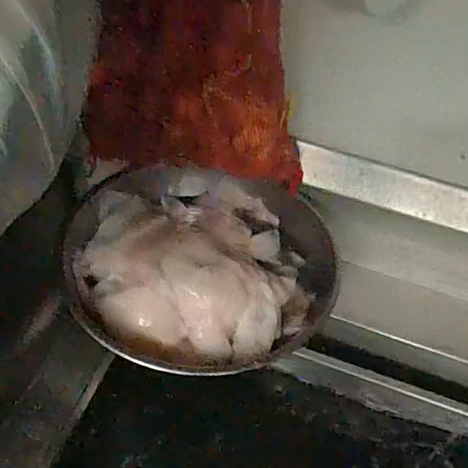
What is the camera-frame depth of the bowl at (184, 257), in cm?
64.6
